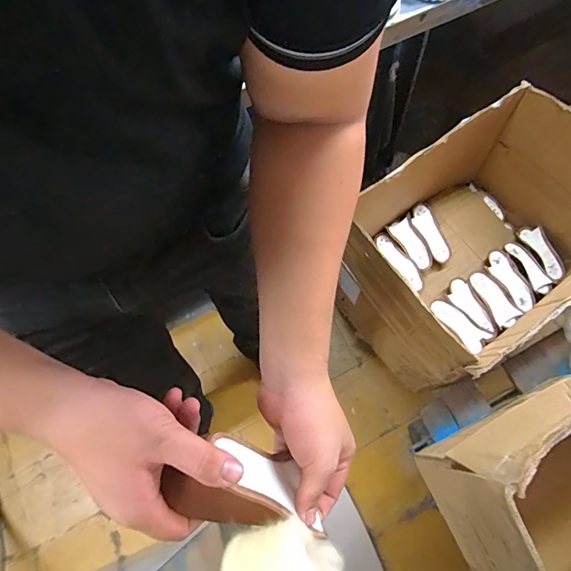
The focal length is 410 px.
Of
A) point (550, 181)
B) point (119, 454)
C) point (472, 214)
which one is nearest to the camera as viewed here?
point (119, 454)

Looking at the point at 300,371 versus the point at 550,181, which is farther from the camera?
the point at 550,181

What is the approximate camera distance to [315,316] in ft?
1.260

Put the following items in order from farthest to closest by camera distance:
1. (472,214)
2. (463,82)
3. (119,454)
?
(463,82)
(472,214)
(119,454)

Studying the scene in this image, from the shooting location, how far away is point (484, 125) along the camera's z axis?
1.146 meters

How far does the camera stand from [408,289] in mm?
839

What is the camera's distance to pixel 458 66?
1.808m

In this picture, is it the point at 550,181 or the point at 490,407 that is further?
the point at 550,181

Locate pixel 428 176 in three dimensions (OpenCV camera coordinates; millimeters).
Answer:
(471, -361, 1322)

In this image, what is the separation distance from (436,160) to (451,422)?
2.640 feet

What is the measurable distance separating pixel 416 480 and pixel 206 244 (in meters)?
0.991

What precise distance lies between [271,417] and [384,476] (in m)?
0.915

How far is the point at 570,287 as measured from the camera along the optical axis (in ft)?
3.345

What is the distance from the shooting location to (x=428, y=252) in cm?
123.8

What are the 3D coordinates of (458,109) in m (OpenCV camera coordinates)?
(0.793, -0.805, 1.810)

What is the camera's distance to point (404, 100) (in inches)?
44.24

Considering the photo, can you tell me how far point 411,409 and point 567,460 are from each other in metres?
0.398

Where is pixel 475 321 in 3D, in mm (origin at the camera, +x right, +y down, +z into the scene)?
(546, 102, 1172)

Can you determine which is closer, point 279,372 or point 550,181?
point 279,372

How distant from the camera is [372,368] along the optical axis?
1.255 metres

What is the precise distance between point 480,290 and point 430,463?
1.979 feet

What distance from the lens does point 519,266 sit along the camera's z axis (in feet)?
4.001

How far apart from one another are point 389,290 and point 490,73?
4.745 ft
